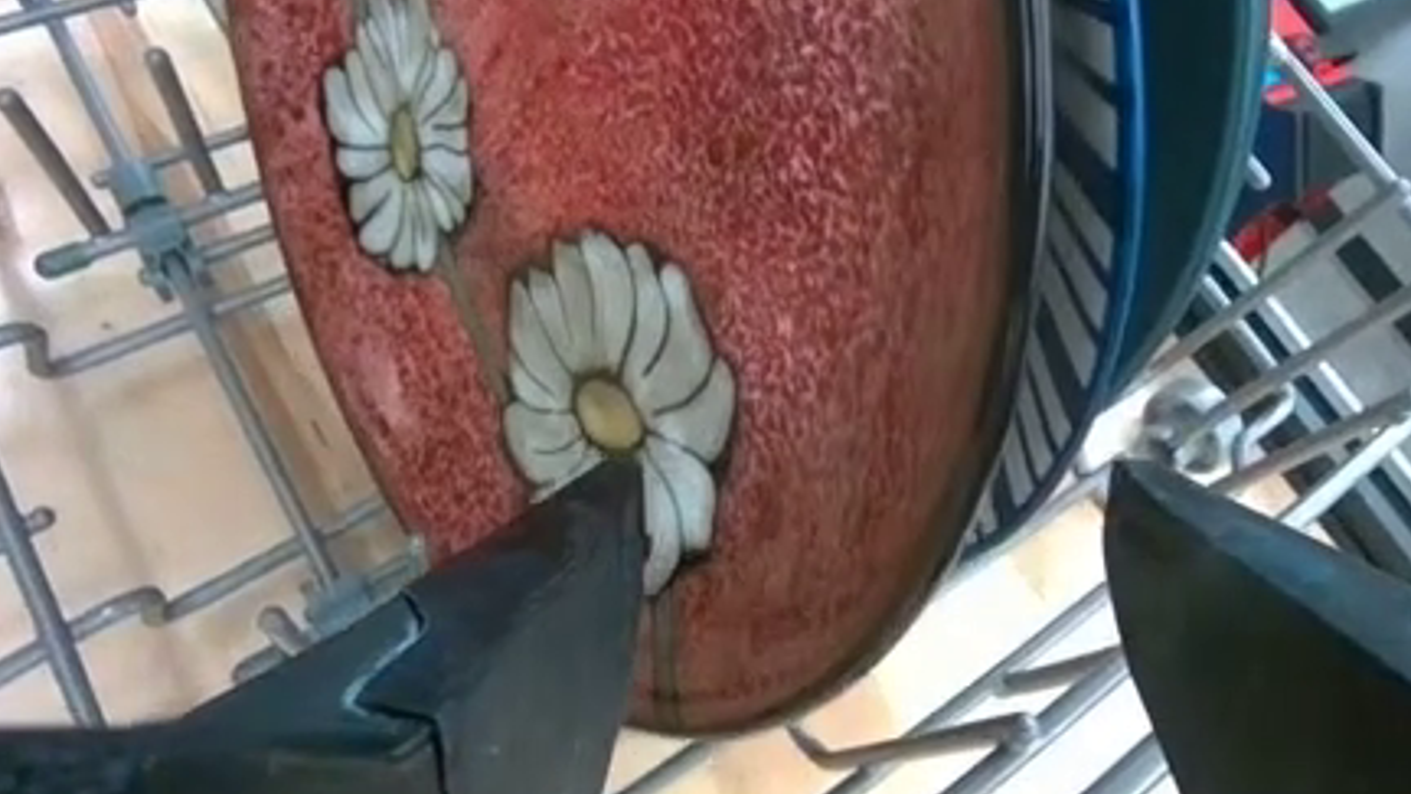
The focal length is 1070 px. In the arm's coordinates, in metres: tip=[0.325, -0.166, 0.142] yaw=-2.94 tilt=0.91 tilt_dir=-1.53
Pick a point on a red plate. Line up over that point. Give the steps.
Red plate: pixel (638, 165)
Going straight down, the gripper lands at: (827, 611)
Gap right in the picture ≈ -0.032 m
Gap up in the picture ≈ 0.064 m
Picture right, in the arm's axes = (cos(yaw), sin(yaw)) = (cos(-2.94), sin(-2.94)) = (-0.980, -0.200)
Picture up, in the arm's axes = (-sin(yaw), cos(yaw)) = (0.200, -0.980)
Move = gap right × picture right + gap up × picture up = -0.032 × (-0.980, -0.200) + 0.064 × (0.200, -0.980) = (0.044, -0.056) m
Target = tip + move = (0.325, -0.166) + (0.044, -0.056) = (0.369, -0.222) m
Length of the move = √(0.044² + (-0.056)²) = 0.071 m
Lined up already (within 0.02 m)? 0.071 ≥ 0.02, so no
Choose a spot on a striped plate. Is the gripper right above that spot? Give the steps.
Striped plate: pixel (1095, 174)
Going straight down, the gripper lands at: (827, 611)
Gap right in the picture ≈ 0.012 m
Gap up in the picture ≈ 0.026 m
Picture right, in the arm's axes = (cos(yaw), sin(yaw)) = (cos(-2.94), sin(-2.94)) = (-0.980, -0.200)
Picture up, in the arm's axes = (-sin(yaw), cos(yaw)) = (0.200, -0.980)
Move = gap right × picture right + gap up × picture up = 0.012 × (-0.980, -0.200) + 0.026 × (0.200, -0.980) = (-0.007, -0.028) m
Target = tip + move = (0.325, -0.166) + (-0.007, -0.028) = (0.318, -0.194) m
Length of the move = √((-0.007)² + (-0.028)²) = 0.029 m
Lined up (within 0.02 m)? 0.029 ≥ 0.02, so no
